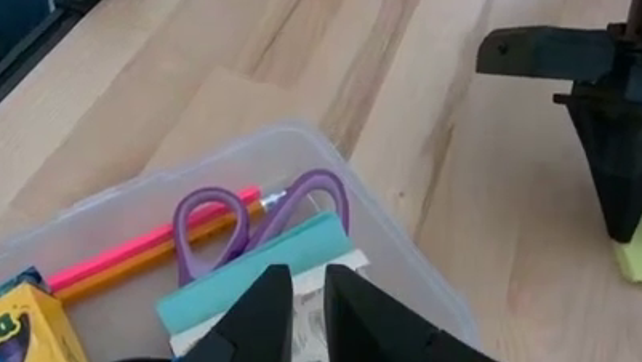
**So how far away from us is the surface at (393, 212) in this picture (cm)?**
27.0 cm

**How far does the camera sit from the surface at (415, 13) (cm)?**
35.8 cm

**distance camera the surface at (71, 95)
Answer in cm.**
27.2 cm

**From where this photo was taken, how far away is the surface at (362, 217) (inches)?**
10.4 in

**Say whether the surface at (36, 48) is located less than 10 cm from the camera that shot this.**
No

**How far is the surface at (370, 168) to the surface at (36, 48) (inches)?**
8.1 in

